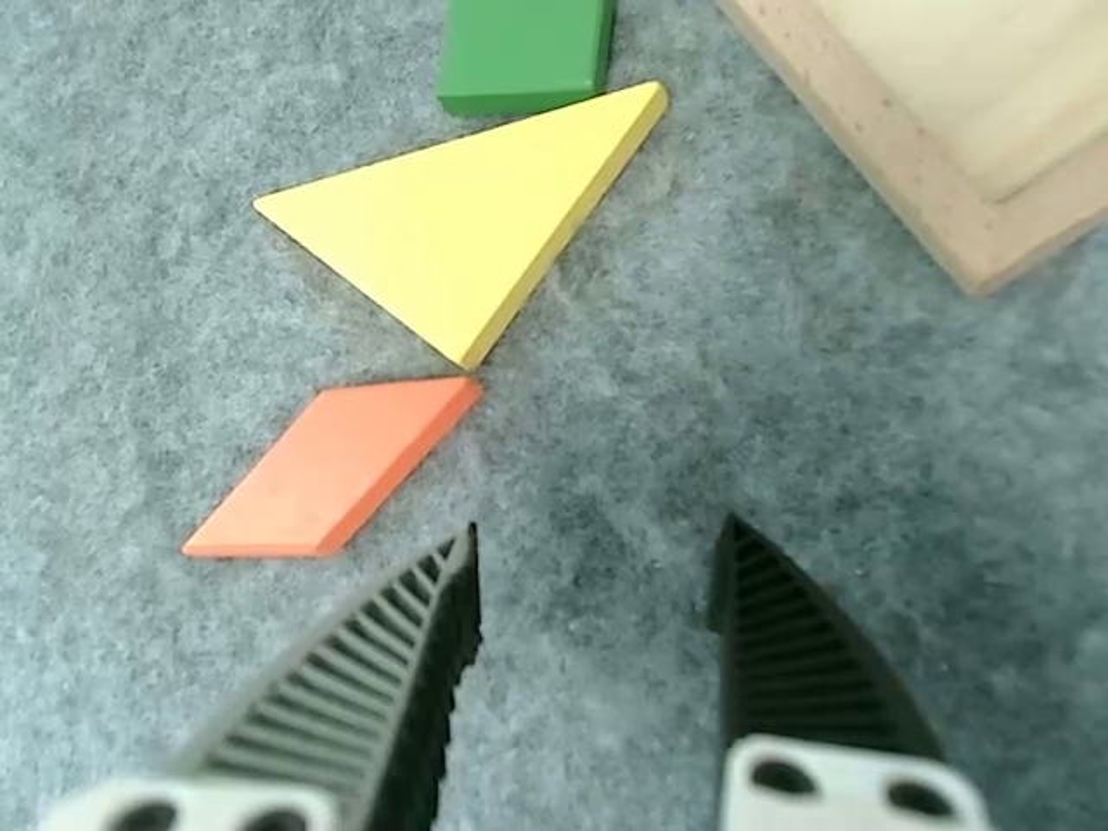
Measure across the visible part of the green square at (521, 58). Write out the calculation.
True size ~ 3.7 cm
Opposite edges: (440, 58), (610, 58)
Size in pixels = 610 - 440 = 170 px
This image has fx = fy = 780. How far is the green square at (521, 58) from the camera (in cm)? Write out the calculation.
Distance = focal length * true size / size in pixels = 780 * 3.7 / 170 = 17.0 cm
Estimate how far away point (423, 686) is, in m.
0.092
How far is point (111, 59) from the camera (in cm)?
21.9
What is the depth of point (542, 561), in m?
0.154
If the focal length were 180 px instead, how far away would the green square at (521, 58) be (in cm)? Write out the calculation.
Distance = focal length * true size / size in pixels = 180 * 3.7 / 170 = 3.9 cm
